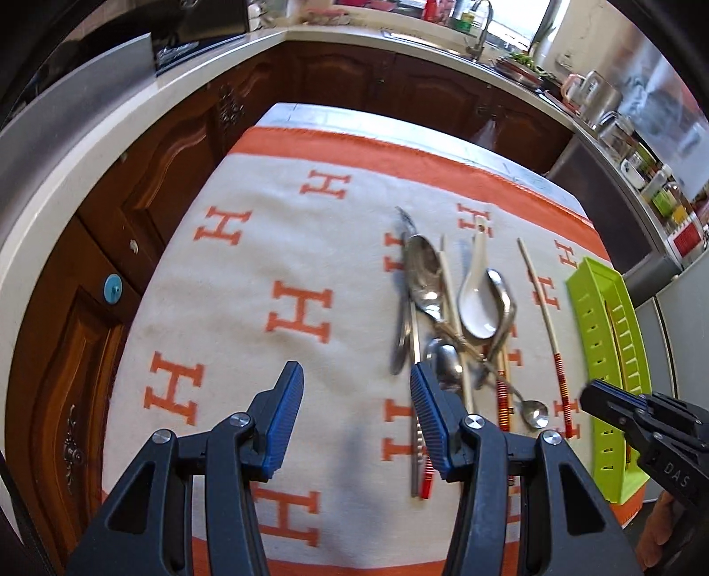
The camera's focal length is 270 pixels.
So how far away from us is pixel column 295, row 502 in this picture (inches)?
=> 5.4
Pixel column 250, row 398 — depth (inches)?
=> 6.5
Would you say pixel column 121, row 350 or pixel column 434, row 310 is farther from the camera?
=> pixel column 121, row 350
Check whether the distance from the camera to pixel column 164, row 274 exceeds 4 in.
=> Yes
